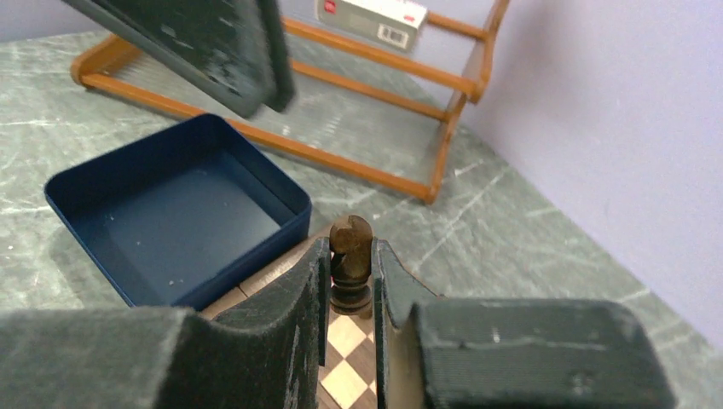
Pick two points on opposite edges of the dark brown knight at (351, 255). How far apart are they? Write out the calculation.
True size ~ 4.2 cm
Opposite edges: (351, 215), (351, 314)
Size in pixels = 314 - 215 = 99 px
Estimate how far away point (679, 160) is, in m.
0.411
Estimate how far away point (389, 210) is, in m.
0.472
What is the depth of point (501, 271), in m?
0.449
